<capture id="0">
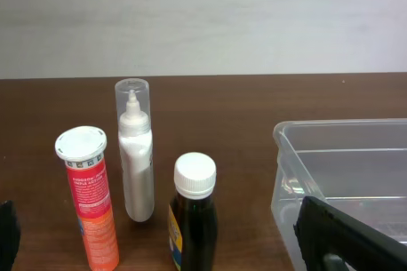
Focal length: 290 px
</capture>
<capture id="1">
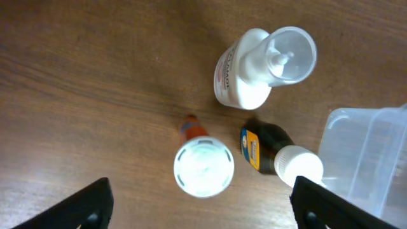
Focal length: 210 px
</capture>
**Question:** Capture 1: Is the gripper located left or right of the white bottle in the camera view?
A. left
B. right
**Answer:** A

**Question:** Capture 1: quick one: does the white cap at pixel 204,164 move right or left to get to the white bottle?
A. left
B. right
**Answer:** B

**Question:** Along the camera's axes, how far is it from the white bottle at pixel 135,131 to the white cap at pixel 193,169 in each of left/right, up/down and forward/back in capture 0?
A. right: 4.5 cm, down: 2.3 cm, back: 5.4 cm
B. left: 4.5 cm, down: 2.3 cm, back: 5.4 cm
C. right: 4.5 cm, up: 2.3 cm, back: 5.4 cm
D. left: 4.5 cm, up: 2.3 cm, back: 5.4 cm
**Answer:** A

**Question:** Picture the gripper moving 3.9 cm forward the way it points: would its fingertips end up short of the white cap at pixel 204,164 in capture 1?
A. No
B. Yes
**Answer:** A

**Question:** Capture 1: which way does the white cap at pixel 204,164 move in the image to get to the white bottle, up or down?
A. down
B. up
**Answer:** B

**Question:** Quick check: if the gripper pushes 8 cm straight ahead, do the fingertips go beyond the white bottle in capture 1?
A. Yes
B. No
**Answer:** A

